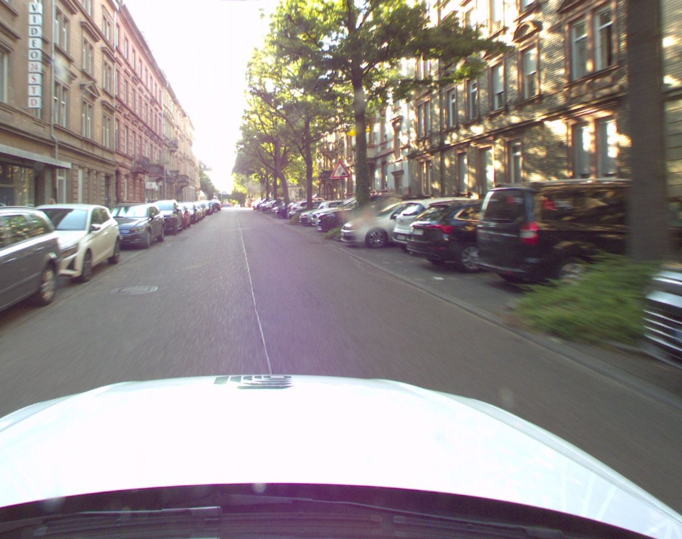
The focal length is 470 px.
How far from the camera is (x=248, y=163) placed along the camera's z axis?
6296 cm

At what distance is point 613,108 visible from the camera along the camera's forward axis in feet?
52.0

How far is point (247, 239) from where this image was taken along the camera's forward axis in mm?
17572

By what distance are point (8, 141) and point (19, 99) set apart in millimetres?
2016

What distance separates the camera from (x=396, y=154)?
3471 centimetres

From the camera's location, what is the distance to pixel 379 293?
797 centimetres

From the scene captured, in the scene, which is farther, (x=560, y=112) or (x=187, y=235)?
(x=187, y=235)

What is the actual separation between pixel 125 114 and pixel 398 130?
20.1 metres

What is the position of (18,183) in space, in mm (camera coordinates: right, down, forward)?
(-12633, -3172, 16278)

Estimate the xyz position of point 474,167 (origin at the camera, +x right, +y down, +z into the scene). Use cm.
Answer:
(630, -508, 2451)

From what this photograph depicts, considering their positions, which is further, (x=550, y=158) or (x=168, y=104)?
(x=168, y=104)

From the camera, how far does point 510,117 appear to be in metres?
21.3

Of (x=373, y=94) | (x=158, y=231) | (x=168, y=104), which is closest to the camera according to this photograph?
(x=158, y=231)

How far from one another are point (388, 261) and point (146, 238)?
25.0 feet

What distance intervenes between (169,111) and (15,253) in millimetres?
54998

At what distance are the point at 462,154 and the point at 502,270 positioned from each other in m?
19.2

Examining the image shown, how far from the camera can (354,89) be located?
17.6 meters

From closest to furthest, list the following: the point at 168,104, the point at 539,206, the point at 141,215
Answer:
the point at 539,206 → the point at 141,215 → the point at 168,104

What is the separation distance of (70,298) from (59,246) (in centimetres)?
85

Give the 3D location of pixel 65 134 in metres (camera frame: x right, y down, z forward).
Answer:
(-13.20, -6.25, 20.05)

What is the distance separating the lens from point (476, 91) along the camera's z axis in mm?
24175

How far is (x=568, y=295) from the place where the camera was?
639cm

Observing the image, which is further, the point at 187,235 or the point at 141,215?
the point at 187,235
